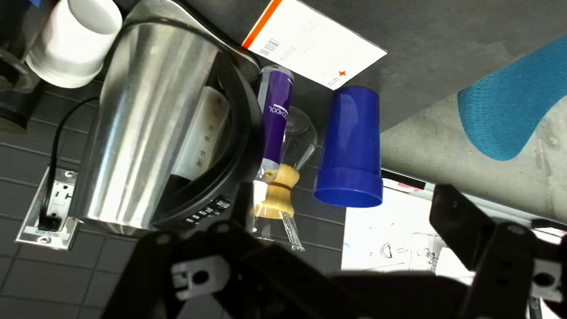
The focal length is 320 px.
farthest of the purple-labelled bottle located at [278, 110] and the steel kettle located at [133, 120] - the purple-labelled bottle
the blue cup located at [349, 145] span across - 0.070 m
Distance (the white card located at [316, 44], the purple-labelled bottle located at [278, 110]) - 0.088 m
the blue cup located at [349, 145] long side - 0.164 m
